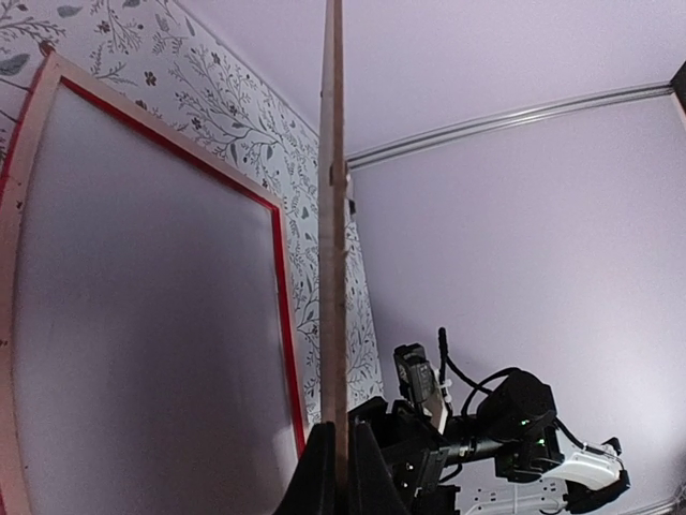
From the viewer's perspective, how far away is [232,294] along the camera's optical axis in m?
0.356

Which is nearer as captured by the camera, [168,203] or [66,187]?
[66,187]

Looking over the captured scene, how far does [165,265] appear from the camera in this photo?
0.910ft

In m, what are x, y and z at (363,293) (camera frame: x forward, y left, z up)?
(0.782, -0.052, -0.088)

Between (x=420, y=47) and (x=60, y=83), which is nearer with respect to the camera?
(x=60, y=83)

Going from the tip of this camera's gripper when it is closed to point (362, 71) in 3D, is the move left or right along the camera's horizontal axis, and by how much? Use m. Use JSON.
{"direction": "right", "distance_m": 0.040}

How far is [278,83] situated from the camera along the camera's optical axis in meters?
0.565

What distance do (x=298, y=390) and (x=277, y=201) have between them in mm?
238

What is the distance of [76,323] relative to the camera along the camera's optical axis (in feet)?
0.617

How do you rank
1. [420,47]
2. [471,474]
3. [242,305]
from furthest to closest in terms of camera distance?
1. [471,474]
2. [420,47]
3. [242,305]

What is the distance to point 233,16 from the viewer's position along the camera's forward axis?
40.7 cm

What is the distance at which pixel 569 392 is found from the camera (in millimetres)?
664

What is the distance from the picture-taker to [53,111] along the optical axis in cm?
18.9

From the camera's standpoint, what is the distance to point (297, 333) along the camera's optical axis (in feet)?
1.527

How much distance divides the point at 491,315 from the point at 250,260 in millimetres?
579

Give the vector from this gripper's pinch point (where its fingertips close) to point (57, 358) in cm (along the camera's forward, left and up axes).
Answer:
(7.4, 17.0, -1.2)

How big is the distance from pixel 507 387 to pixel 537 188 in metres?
0.609

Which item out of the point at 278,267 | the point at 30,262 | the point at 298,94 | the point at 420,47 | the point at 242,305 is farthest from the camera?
the point at 298,94

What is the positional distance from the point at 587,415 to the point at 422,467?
0.632 m

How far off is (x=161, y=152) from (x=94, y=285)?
142 mm

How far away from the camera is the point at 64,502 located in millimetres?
136

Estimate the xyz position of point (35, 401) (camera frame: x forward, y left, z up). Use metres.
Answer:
(0.146, 0.173, -0.085)

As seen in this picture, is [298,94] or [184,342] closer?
[184,342]

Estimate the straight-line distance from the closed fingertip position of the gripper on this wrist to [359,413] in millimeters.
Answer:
287

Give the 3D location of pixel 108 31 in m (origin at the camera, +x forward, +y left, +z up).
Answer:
(0.241, 0.207, 0.198)

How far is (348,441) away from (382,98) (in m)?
0.700

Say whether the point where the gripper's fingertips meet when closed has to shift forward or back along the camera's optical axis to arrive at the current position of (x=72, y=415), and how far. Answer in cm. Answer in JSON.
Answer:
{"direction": "forward", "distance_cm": 7.2}
